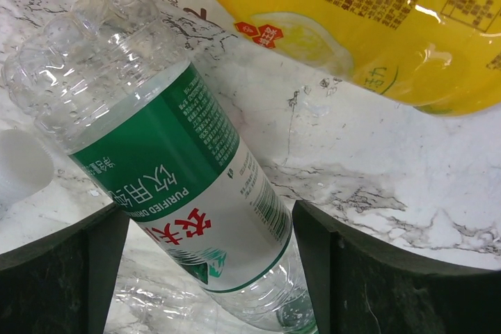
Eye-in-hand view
Vertical direction of the yellow bottle from the green label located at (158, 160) in the frame: up
As seen in the photo, from the green label the gripper is off to the right.
Carrying the green label to the yellow bottle means a horizontal move to the right in the frame.
